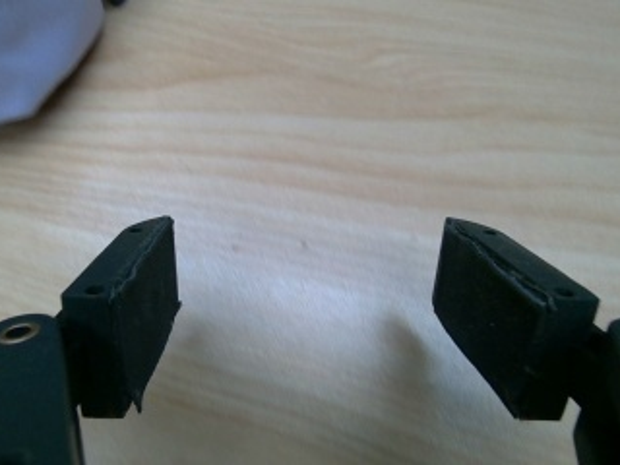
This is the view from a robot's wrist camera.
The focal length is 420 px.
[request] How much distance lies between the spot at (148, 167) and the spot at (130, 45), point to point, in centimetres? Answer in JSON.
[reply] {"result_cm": 6.6}
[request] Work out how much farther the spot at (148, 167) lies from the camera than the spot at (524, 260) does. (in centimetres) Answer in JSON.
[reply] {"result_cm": 5.5}
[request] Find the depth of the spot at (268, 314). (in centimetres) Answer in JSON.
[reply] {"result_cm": 11.4}
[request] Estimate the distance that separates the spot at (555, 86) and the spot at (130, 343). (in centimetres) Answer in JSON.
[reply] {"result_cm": 17.9}
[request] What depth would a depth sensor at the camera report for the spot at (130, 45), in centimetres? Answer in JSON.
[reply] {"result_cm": 16.6}
